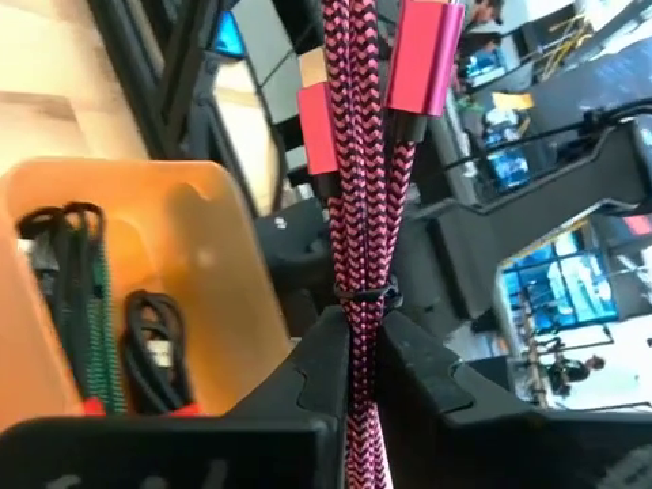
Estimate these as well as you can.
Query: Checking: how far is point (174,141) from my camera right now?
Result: 10.7in.
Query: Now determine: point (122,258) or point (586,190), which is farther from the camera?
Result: Point (586,190).
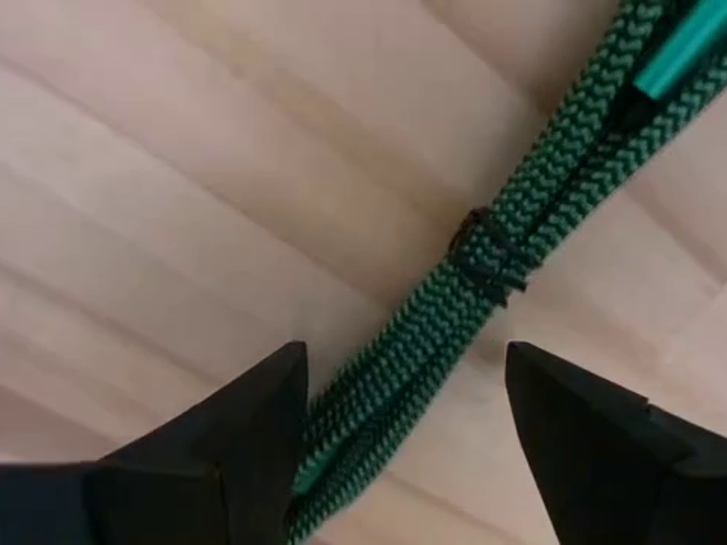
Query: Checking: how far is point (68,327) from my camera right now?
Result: 4.3in.
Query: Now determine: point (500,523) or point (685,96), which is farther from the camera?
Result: Point (500,523).
